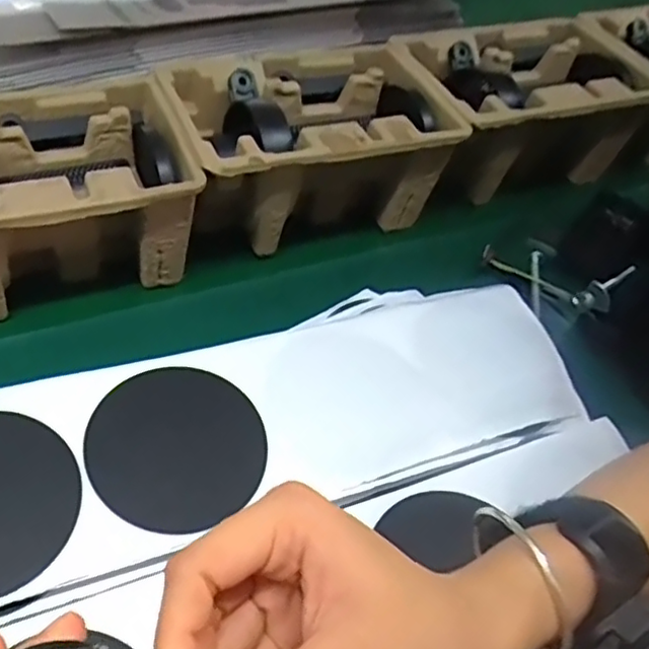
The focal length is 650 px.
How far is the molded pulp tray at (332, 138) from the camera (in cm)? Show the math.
Opposite edges: (185, 130), (471, 130)
Physical size ≈ 24.3 cm
Size in the image = 471 - 185 = 286 px
Depth = focal length × physical size / size in the image = 650 × 24.3 / 286 = 55.2 cm
